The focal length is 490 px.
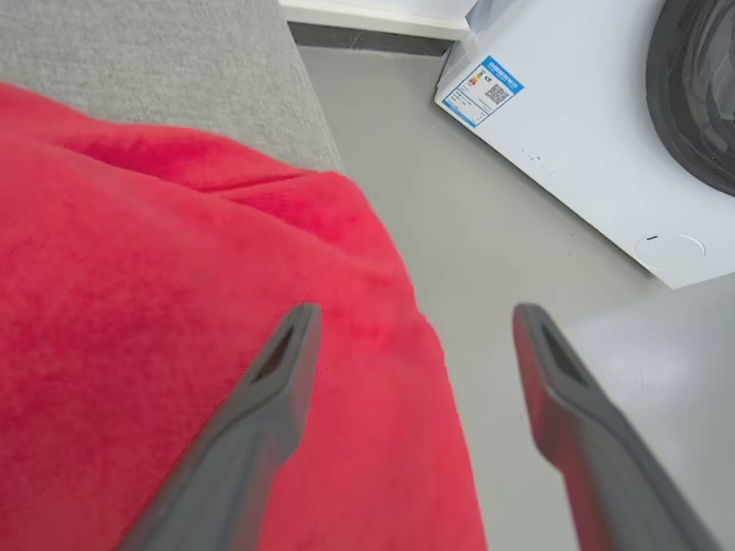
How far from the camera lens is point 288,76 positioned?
0.205 metres

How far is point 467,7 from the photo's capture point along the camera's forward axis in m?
0.713

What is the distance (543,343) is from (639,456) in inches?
1.07

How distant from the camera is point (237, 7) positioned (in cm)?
20.2

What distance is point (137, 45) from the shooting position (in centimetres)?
16.7

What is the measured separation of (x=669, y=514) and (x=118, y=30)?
195mm

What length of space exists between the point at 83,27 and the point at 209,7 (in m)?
0.051

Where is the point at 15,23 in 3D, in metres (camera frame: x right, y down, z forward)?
(-0.101, -0.073, 0.147)

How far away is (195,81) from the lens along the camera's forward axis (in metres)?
0.177

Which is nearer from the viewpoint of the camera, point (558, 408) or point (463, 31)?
point (558, 408)

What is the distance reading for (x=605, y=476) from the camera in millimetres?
65

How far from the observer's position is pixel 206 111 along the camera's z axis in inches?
6.91

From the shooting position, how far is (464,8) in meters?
0.711

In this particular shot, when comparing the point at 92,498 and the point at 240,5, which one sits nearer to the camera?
the point at 92,498

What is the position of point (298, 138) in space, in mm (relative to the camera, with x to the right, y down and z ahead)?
(-27, -54, 196)
